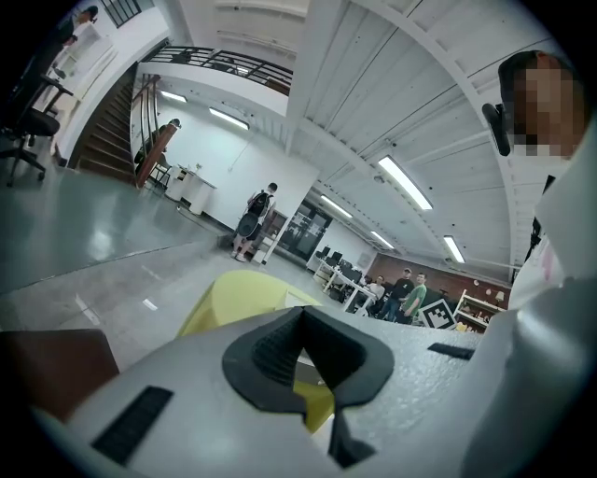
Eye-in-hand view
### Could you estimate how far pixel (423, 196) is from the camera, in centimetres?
~172.0 centimetres

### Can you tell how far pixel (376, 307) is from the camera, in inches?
~127.7 inches

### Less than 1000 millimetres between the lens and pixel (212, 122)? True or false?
false

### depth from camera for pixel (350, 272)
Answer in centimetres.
~335.1 centimetres

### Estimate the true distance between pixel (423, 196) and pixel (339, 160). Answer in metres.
~1.872 metres

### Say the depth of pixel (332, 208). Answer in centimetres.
~447.3 centimetres

